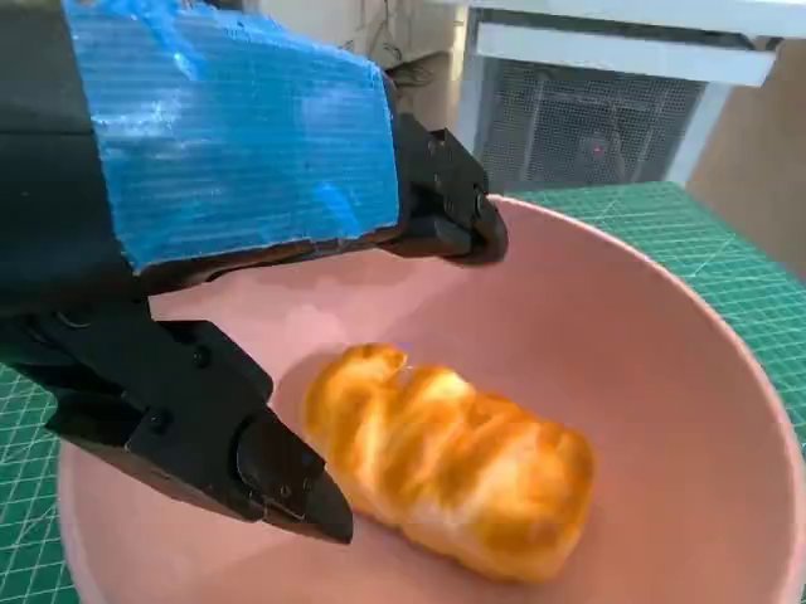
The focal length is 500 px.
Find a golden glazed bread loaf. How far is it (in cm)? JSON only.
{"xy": [482, 481], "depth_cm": 15.6}
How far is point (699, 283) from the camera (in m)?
0.35
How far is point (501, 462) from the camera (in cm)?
15.9
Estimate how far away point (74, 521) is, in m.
0.11
